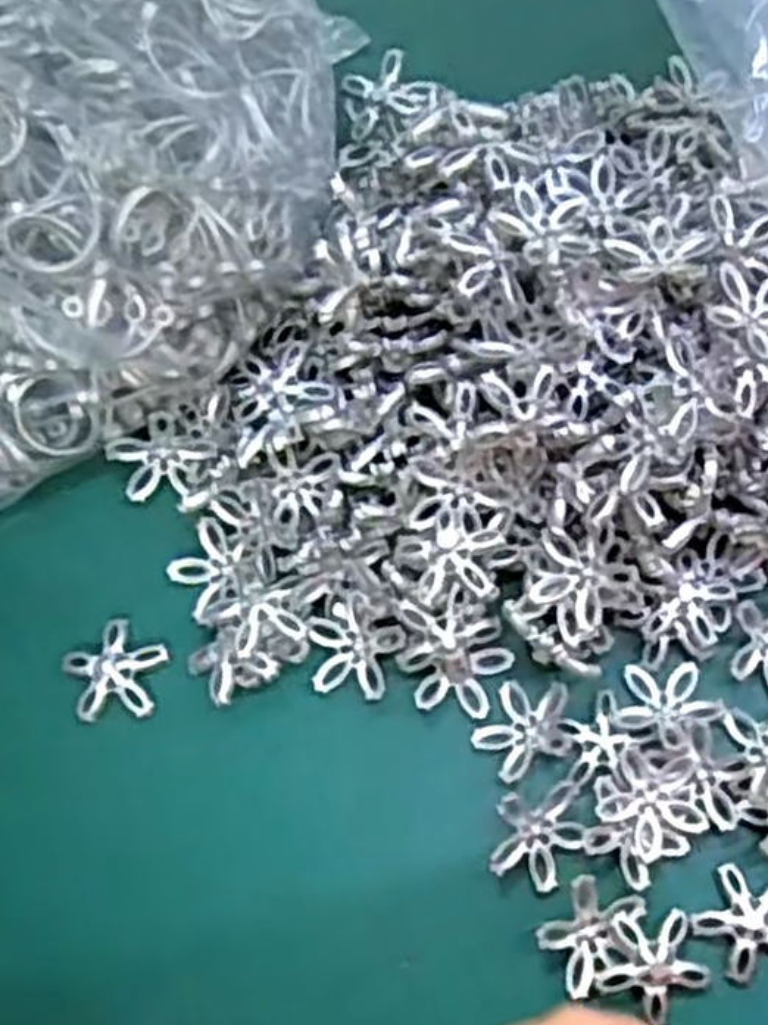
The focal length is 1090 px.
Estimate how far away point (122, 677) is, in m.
0.269
